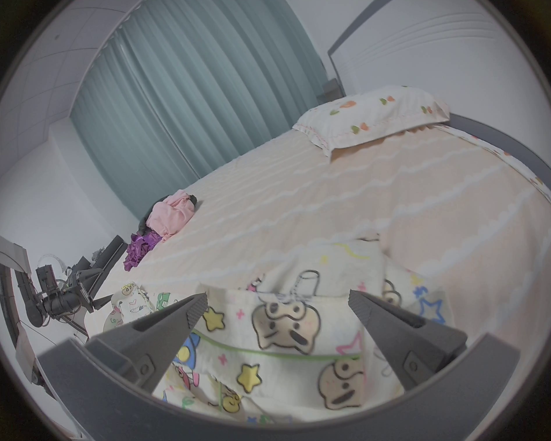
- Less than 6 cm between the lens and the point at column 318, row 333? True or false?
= False
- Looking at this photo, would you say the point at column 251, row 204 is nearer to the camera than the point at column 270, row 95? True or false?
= True
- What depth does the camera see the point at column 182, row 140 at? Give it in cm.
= 133.3
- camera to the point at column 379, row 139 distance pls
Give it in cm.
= 29.6
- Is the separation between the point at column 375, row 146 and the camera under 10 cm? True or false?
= False
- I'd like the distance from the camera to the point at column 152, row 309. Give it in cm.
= 20.6
